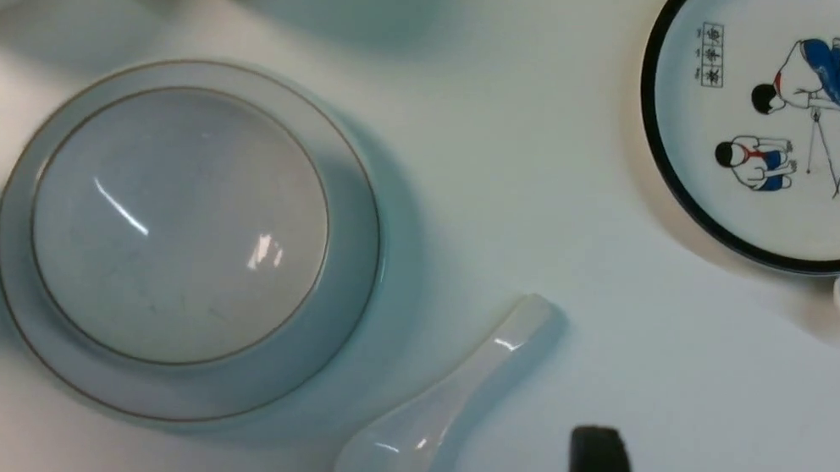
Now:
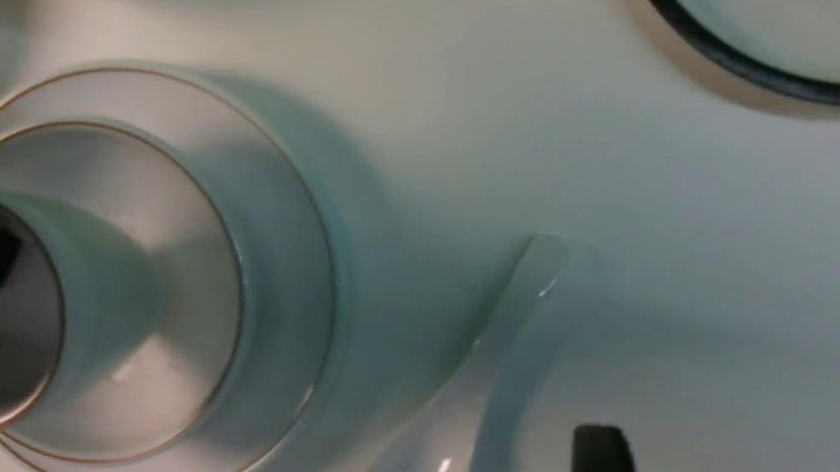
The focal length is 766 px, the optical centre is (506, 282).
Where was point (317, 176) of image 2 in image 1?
[376, 202]
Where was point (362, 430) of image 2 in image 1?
[351, 412]
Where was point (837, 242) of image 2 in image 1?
[734, 355]
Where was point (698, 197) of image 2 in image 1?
[650, 299]
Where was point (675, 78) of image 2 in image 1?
[651, 214]
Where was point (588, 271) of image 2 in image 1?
[562, 331]
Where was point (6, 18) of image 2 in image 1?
[159, 5]
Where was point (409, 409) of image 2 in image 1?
[395, 403]
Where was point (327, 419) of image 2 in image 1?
[323, 395]
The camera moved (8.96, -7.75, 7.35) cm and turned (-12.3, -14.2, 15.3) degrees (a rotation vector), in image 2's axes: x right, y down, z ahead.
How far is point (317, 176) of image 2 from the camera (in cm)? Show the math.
Same point in image 1: (376, 202)
Lens distortion: small
Corrected for the turn = (376, 202) rotated by (12.3, 14.2, -15.3) degrees = (525, 46)
Parallax in x = 525 - 317 = 208 px
Pixels from centre = 525 - 506 = 19 px
Depth = (focal length · move right - pixels from centre · move ahead) / parallax = (766 · 8.96 - 19 · 7.35) / 208 = (6863.36 - 139.65) / 208 = 6723.71 / 208 = 32.3 cm
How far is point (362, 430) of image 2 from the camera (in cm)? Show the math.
Same point in image 1: (351, 412)
Lens distortion: small
Corrected for the turn = (351, 412) rotated by (12.3, 14.2, -15.3) degrees = (559, 257)
Parallax in x = 559 - 362 = 197 px
Pixels from centre = 559 - 506 = 53 px
Depth = (focal length · move right - pixels from centre · move ahead) / parallax = (766 · 8.96 - 53 · 7.35) / 197 = (6863.36 - 389.55) / 197 = 6473.81 / 197 = 32.9 cm
